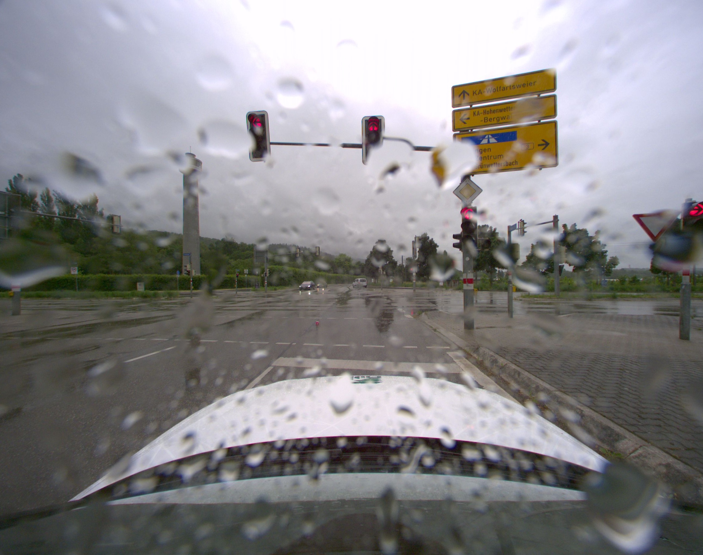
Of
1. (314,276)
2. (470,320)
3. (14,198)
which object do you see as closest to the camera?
(470,320)

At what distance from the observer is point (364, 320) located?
9.35m

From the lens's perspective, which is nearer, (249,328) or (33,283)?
(249,328)

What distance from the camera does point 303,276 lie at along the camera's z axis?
195 feet

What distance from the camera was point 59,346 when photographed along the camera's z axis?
6386 mm

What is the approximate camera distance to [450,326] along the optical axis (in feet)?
25.6

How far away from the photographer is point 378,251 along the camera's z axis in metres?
53.1

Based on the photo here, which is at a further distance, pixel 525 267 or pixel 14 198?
pixel 525 267

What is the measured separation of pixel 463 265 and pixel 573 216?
3.20 metres

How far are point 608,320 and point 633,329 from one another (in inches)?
57.9

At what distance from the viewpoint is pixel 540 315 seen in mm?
9975

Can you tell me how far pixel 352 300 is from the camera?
728 inches

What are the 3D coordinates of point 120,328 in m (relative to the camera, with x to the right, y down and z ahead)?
(-7.96, 1.74, 8.88)

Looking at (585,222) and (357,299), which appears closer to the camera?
(585,222)

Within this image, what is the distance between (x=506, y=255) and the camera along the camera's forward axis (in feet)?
122

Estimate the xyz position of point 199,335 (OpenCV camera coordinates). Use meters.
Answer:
(-4.40, 1.64, 7.39)

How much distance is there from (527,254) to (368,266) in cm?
2840

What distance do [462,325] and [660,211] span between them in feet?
18.2

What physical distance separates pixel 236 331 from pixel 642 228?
11342mm

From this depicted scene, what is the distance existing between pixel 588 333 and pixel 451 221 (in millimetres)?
4581

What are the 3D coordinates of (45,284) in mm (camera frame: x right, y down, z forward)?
(-46317, 1303, 39219)

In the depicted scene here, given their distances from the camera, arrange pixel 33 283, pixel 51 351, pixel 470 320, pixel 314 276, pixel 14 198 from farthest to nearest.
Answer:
pixel 314 276 → pixel 33 283 → pixel 14 198 → pixel 470 320 → pixel 51 351

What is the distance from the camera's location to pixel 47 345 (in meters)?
6.54
